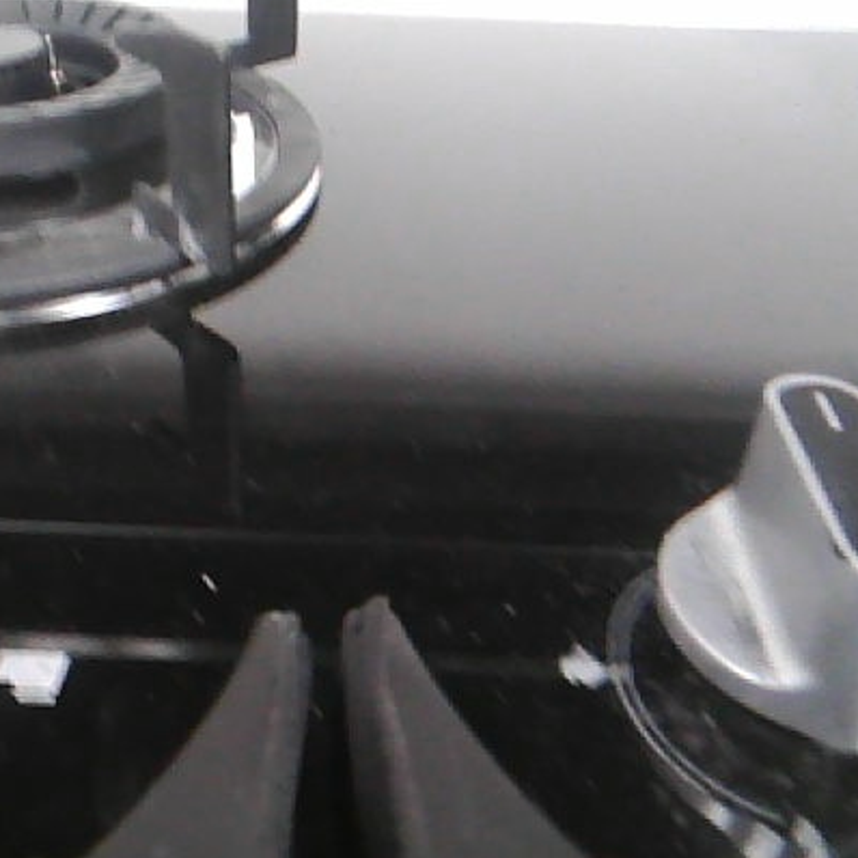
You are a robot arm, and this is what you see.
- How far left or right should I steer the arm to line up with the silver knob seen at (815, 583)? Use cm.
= right 6.4
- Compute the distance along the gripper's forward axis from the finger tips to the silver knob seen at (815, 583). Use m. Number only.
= 0.022
